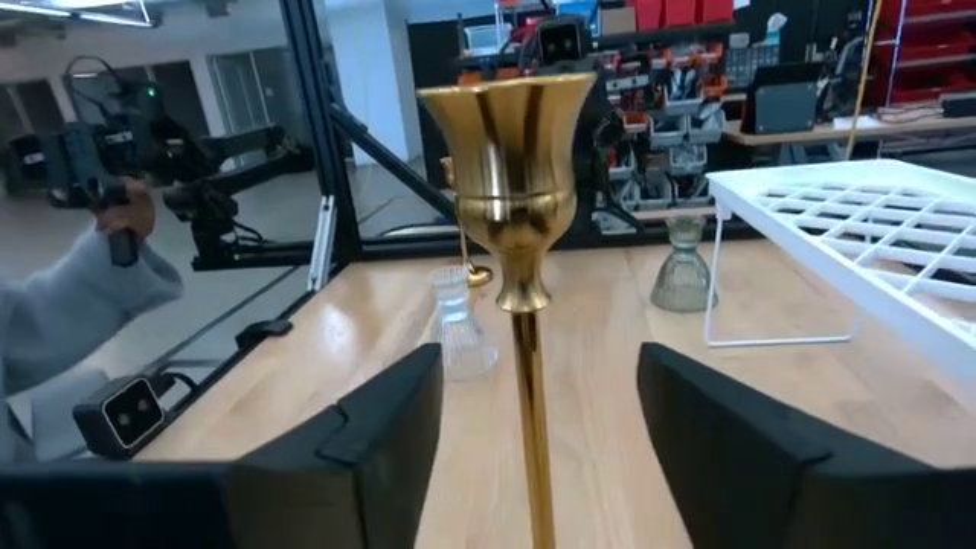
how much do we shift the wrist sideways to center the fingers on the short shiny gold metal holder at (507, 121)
0.8 cm left.

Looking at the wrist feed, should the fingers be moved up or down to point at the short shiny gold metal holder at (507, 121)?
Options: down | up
up

